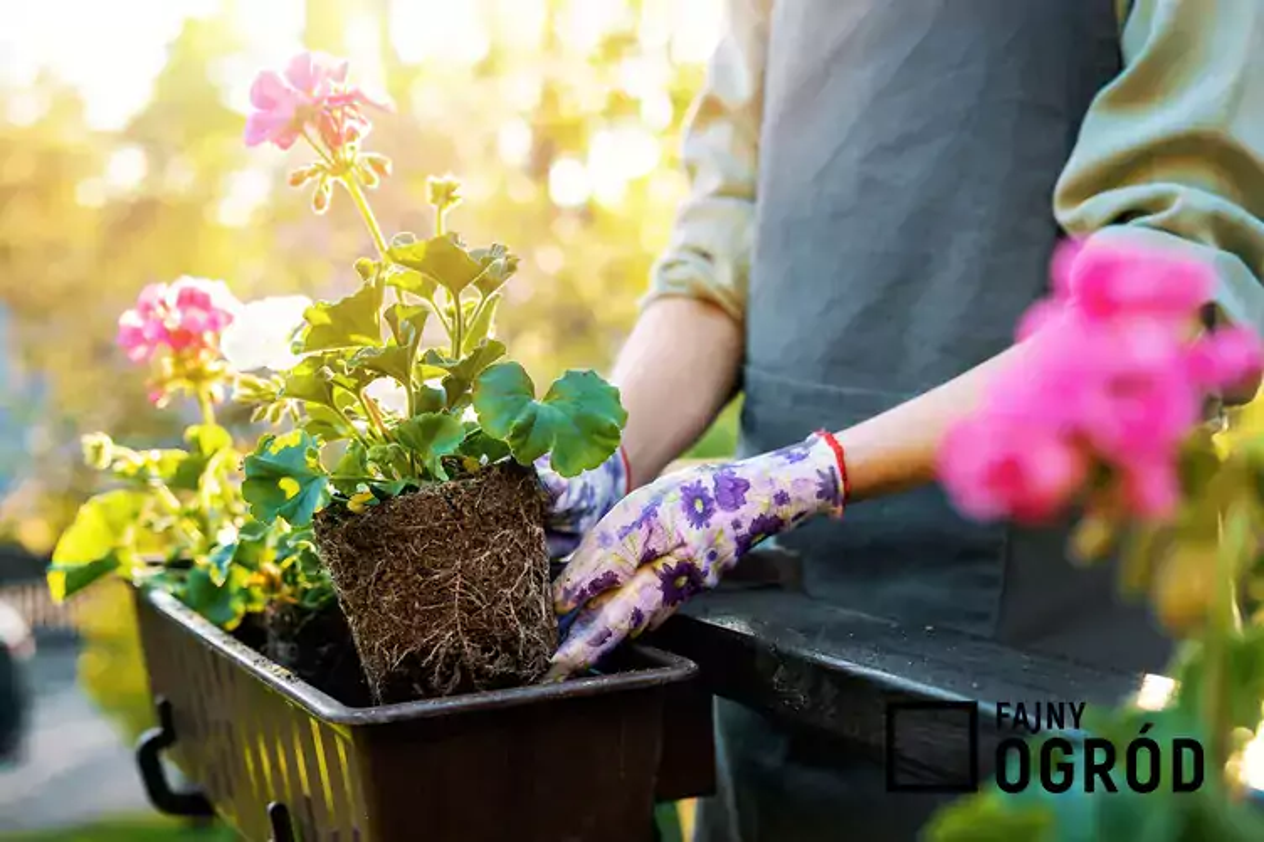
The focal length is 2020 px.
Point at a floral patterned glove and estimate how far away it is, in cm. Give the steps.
Pixel: (686, 542)
Opposite edges: (548, 676), (837, 444)
Apparent size = √((837 - 548)² + (676 - 444)²) = 371 px
True size ≈ 19.8 cm
Distance from the camera = focal length × true size / apparent size = 2020 × 19.8 / 371 = 107.8 cm
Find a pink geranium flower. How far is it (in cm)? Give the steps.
Pixel: (1098, 389)
Opposite edges: (974, 516), (1209, 268)
Apparent size = √((1209 - 974)² + (516 - 268)²) = 342 px
True size ≈ 9.9 cm
Distance from the camera = focal length × true size / apparent size = 2020 × 9.9 / 342 = 58.5 cm
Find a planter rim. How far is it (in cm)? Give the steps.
Pixel: (412, 710)
Opposite edges: (140, 594), (684, 679)
Apparent size = √((684 - 140)² + (679 - 594)²) = 551 px
True size ≈ 26.2 cm
Distance from the camera = focal length × true size / apparent size = 2020 × 26.2 / 551 = 96.1 cm
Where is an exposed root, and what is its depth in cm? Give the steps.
Pixel: (447, 585)
Opposite edges: (360, 657), (543, 508)
Apparent size = √((543 - 360)² + (657 - 508)²) = 236 px
True size ≈ 11.8 cm
Distance from the camera = focal length × true size / apparent size = 2020 × 11.8 / 236 = 101.0 cm
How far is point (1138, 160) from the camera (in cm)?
116.0
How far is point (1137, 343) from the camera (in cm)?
58.0
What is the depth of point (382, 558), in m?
0.995
